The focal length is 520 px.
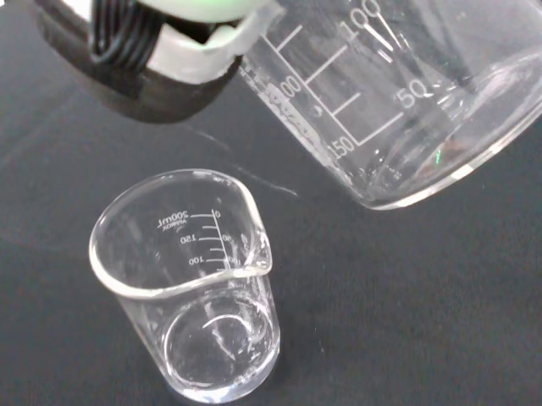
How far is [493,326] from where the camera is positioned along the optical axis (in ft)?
0.91

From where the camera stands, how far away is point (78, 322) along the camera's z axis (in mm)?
313

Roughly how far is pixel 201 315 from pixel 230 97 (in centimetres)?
23.7

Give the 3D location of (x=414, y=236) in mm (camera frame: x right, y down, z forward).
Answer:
(89, 21, 328)

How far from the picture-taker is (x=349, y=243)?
331 mm

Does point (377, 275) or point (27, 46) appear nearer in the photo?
point (377, 275)

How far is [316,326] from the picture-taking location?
29.0 cm

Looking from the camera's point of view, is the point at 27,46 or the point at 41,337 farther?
the point at 27,46

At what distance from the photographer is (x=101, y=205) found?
0.39 m

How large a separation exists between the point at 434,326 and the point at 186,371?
135mm

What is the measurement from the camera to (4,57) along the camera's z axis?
586mm

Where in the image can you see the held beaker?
(398, 102)

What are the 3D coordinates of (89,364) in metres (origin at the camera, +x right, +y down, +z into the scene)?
(-0.102, 0.090, 0.291)

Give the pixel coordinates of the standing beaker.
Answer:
[191, 287]

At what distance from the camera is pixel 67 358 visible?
0.30m

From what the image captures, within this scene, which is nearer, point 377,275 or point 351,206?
point 377,275

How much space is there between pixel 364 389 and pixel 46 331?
0.19 metres

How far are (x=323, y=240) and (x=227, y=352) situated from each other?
9.7cm

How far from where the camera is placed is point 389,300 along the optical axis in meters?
0.30
